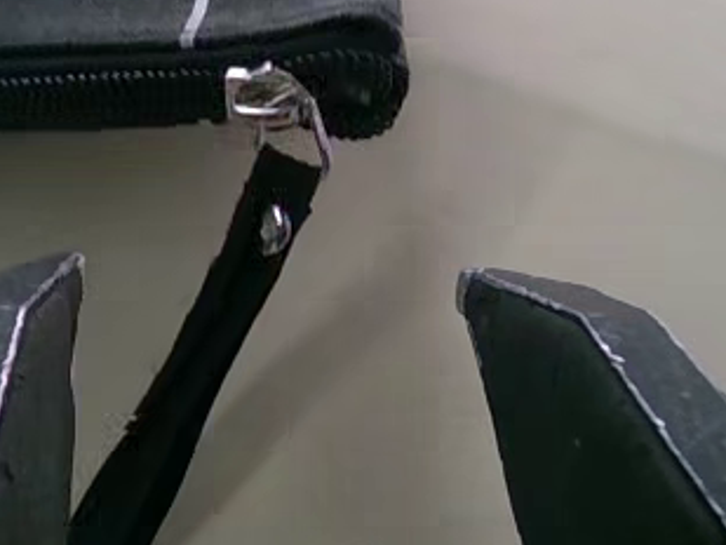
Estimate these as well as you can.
Find the distance between the spot at [595, 200] and the camera.
About 150 mm.
Camera-wise, the spot at [167, 508] or the spot at [43, 330], which is closer?
The spot at [43, 330].
Length of the straight line joining the spot at [595, 200] and the spot at [271, 45]?
About 63 mm.
Please verify whether the lens is less than 50 mm from the spot at [325, 31].
No.
Camera distance of the spot at [480, 330]?
About 101 mm.
